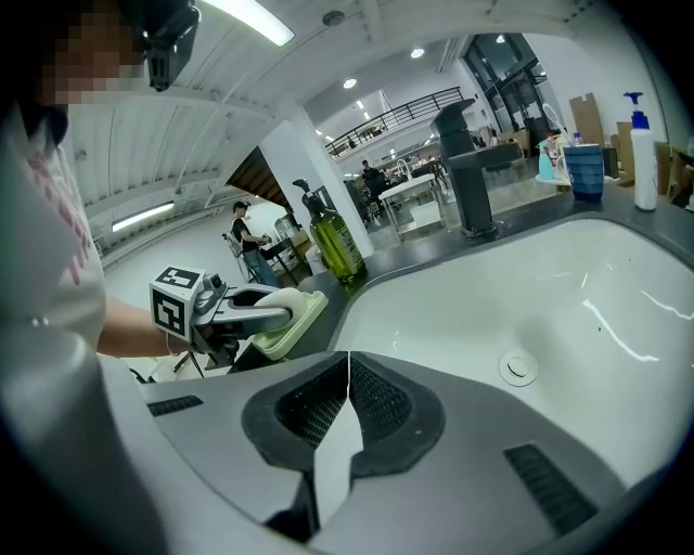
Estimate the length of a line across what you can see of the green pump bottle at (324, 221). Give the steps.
Physical size: about 18.6 cm
Edges: (304, 180), (353, 278)
Apparent size = sqrt((353 - 304)^2 + (278 - 180)^2) = 110 px
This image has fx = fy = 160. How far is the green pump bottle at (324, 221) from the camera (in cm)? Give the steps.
Depth = focal length * physical size / apparent size = 160 * 18.6 / 110 = 27.1 cm
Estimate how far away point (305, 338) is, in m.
0.204
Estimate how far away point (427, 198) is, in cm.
193.9
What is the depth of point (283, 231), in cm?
397.7
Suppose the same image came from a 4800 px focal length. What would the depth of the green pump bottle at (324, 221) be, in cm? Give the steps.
Depth = focal length * physical size / apparent size = 4800 * 18.6 / 110 = 811.6 cm
